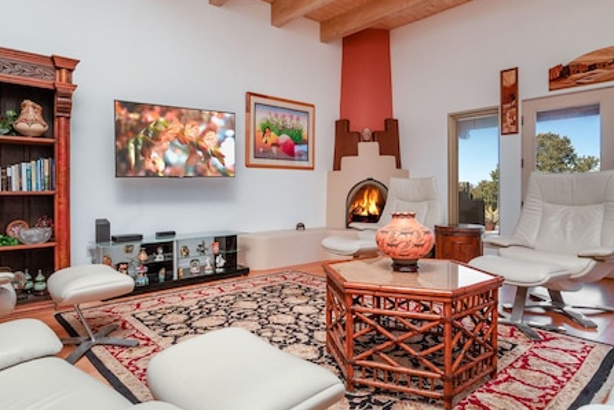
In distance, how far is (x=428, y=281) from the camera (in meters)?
1.87

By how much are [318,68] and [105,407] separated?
499 cm

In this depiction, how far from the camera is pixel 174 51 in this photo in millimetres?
4010

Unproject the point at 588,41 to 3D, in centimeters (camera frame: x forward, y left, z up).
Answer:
(379, -280, 163)

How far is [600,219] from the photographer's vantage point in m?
2.90

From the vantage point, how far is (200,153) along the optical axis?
12.9 ft

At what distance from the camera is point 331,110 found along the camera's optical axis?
18.0 feet

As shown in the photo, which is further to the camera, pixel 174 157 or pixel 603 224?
pixel 174 157

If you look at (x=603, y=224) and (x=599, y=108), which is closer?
(x=603, y=224)

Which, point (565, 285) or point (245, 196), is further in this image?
point (245, 196)

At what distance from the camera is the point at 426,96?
5.11 metres

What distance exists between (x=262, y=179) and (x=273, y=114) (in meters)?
0.84

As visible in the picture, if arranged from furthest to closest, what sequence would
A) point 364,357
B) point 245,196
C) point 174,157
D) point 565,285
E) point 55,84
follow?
point 245,196 > point 174,157 > point 55,84 > point 565,285 > point 364,357

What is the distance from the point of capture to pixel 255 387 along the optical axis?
1.07m

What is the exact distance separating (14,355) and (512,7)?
5211mm

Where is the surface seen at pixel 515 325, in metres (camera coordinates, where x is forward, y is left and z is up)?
(2.59, -1.37, -0.79)

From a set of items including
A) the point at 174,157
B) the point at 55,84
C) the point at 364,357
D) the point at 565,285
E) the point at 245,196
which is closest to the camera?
the point at 364,357

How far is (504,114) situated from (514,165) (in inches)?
23.4

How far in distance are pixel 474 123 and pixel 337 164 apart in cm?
183

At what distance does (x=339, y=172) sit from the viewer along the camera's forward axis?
210 inches

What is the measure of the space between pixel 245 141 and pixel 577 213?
11.0ft

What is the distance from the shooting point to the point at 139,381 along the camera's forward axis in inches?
74.2

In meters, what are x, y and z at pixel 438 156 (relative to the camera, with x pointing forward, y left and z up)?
(5.03, -1.71, 0.65)
